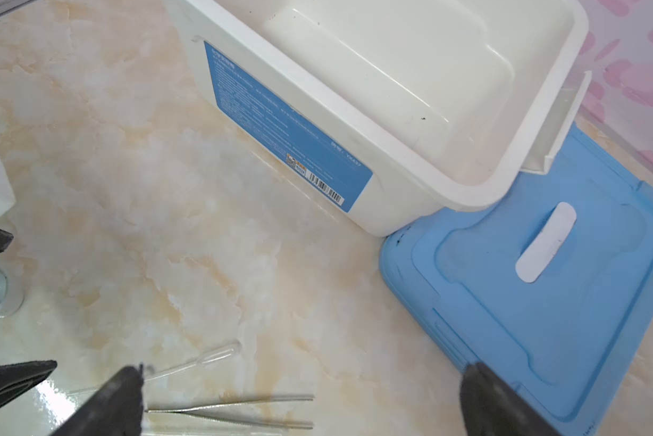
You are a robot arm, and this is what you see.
Which image half, right or left, should the arm drop a lid in so it shares a side with the blue lid @ x=554, y=331?
Answer: Right.
To close the gap between the metal tweezers @ x=193, y=411 and the blue lid @ x=554, y=331 by moving only the blue lid @ x=554, y=331, which way should the arm slide it in the image, left or right?
Answer: Left.
Would turning the camera left swing it toward or away from the metal tweezers @ x=193, y=411?
Answer: Toward.
If you read the image row by row starting at the bottom edge, which of the metal tweezers @ x=193, y=411 or the blue lid @ x=554, y=331 comes up first?
Answer: The metal tweezers.
